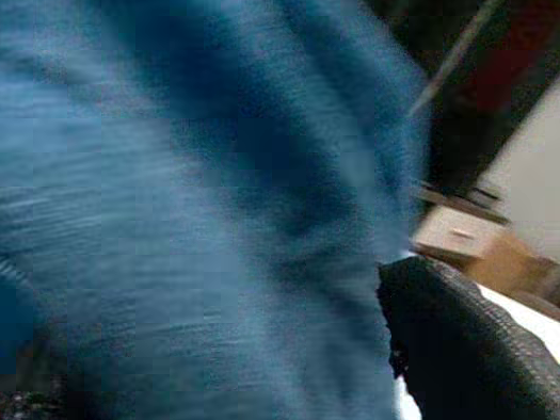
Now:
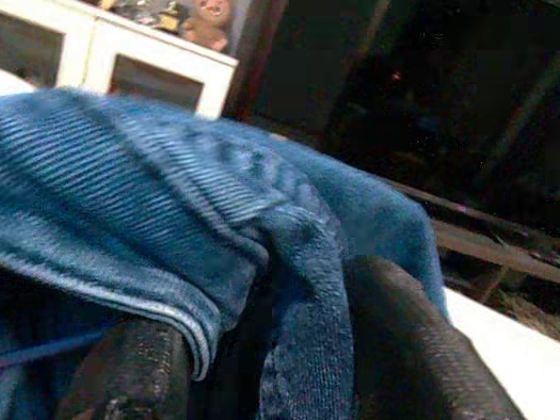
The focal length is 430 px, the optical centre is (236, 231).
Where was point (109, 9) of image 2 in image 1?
out of view
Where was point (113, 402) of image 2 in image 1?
on the gripper
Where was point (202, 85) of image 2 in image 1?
out of view
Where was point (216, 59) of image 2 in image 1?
out of view
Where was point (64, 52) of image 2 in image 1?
out of view
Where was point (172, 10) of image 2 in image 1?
out of view
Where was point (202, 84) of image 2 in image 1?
out of view
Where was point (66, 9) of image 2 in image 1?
out of view
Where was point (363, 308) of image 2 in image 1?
on the gripper
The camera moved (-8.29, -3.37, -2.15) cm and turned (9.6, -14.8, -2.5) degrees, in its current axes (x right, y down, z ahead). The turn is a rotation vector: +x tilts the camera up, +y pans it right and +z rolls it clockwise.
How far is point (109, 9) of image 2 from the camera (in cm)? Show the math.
In image 1: out of view, so can't triangulate
Depth by eye ≈ 125.4 cm
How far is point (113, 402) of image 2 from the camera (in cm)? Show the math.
In image 1: it moves with the camera, so can't triangulate
Depth by eye ≈ 6.0 cm
